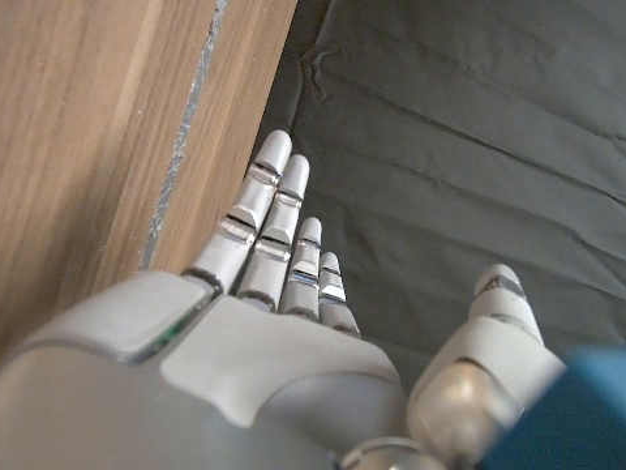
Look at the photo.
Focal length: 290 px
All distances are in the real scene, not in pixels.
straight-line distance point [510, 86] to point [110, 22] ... 59.9 centimetres
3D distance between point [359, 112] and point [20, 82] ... 46.1 centimetres
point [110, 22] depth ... 15.4 centimetres
